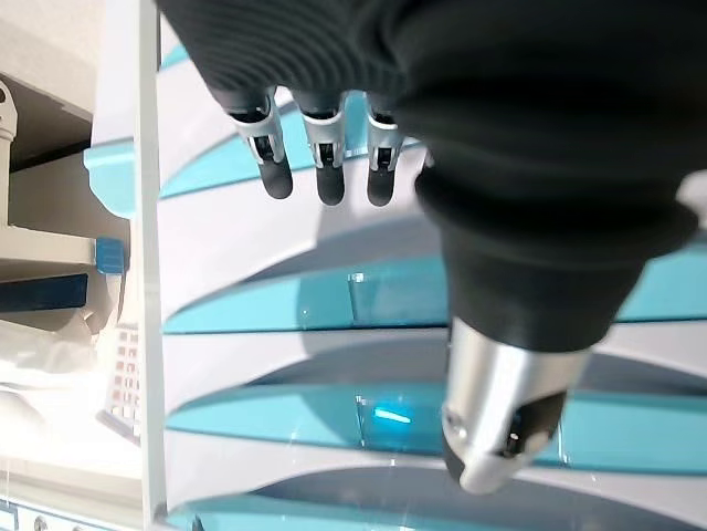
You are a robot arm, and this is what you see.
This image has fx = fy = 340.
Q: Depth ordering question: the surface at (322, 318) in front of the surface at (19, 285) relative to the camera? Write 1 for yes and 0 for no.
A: 1
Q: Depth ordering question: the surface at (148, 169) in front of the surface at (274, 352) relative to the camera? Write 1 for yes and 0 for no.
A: 0
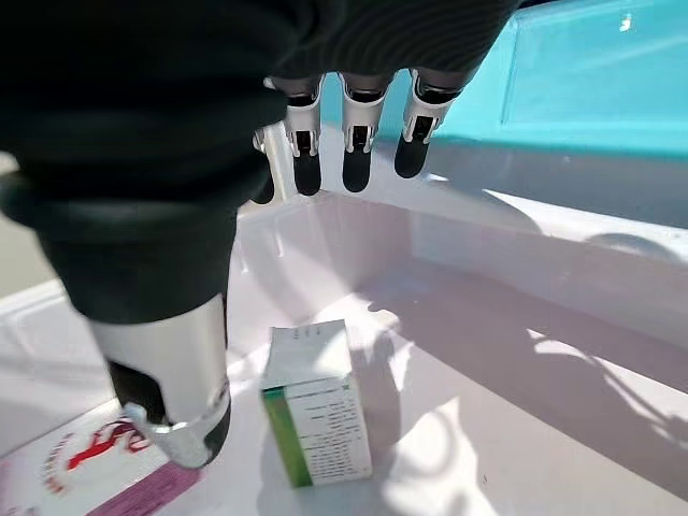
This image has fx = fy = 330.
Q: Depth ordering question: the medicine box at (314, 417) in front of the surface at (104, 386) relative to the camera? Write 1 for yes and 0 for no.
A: 1
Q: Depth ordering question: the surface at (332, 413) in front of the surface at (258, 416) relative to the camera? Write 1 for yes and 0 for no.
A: 1
